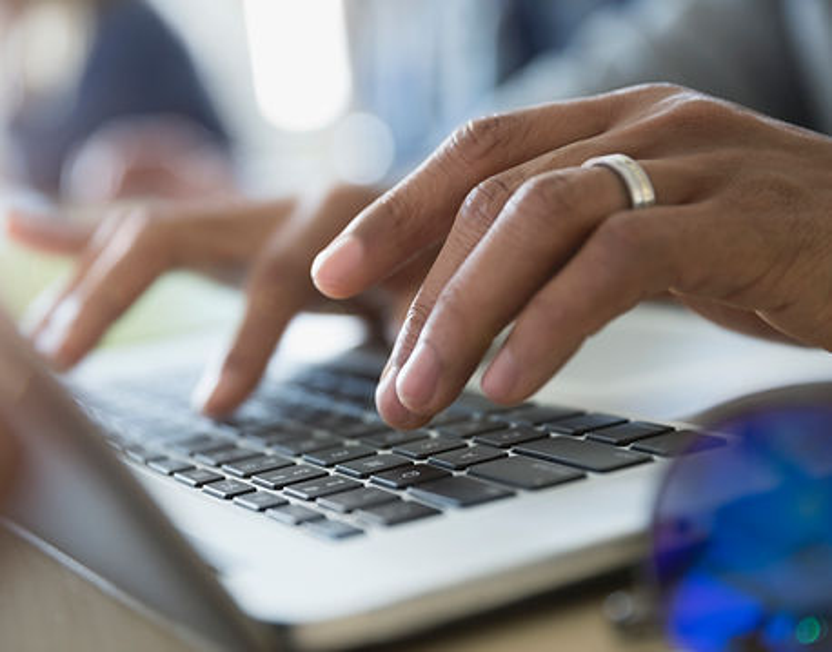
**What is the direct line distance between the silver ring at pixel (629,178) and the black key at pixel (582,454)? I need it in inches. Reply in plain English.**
As the crow flies, the silver ring at pixel (629,178) to the black key at pixel (582,454) is 3.1 in.

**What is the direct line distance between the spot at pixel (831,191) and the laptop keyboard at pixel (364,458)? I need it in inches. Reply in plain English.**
As the crow flies, the spot at pixel (831,191) to the laptop keyboard at pixel (364,458) is 6.2 in.

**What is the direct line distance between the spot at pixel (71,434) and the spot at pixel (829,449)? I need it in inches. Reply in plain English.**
As the crow flies, the spot at pixel (71,434) to the spot at pixel (829,449) is 6.8 in.

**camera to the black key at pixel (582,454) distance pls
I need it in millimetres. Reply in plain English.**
Looking through the camera, the black key at pixel (582,454) is about 434 mm away.

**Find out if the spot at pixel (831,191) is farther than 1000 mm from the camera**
Nope.

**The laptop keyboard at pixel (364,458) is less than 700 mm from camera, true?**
Yep.

